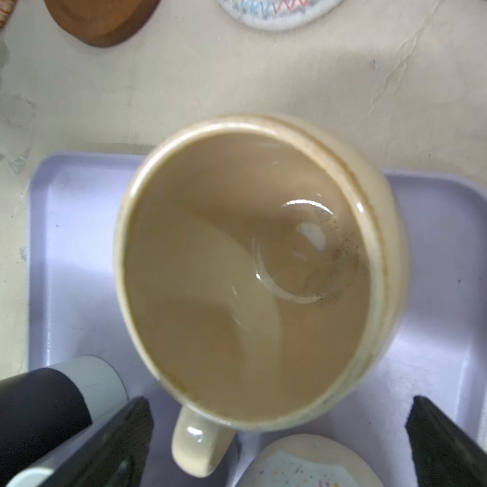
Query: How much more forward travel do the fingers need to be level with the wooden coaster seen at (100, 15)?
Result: Roughly 0.181m.
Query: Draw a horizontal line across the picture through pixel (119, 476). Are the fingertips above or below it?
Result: The fingertips appear above pixel (119, 476) in the picture.
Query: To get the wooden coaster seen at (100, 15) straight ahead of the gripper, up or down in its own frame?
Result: Move up.
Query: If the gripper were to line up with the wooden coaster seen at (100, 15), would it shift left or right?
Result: Going by the photo, left.
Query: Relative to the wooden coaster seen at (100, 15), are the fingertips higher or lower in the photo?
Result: The fingertips are lower in the photo.
